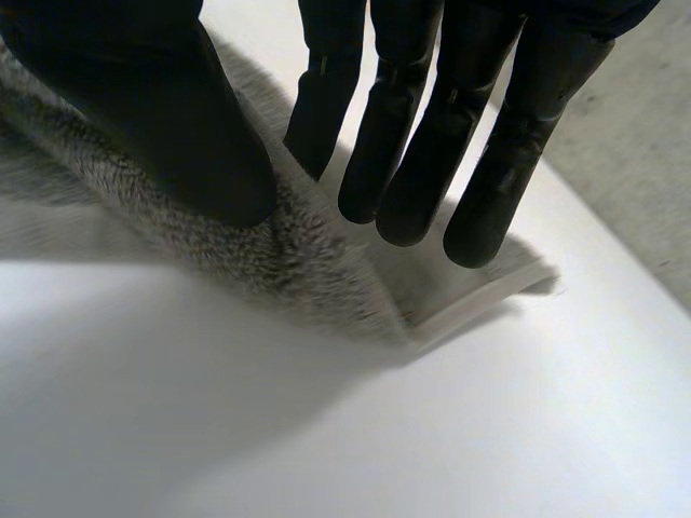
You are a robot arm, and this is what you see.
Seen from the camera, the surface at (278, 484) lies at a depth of 0.118 metres.
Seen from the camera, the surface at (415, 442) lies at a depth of 0.148 metres.
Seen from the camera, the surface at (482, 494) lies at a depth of 0.148 metres.
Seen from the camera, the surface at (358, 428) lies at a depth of 0.141 metres.
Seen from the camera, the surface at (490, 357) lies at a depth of 0.194 metres.
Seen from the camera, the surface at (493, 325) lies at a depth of 0.210 metres.
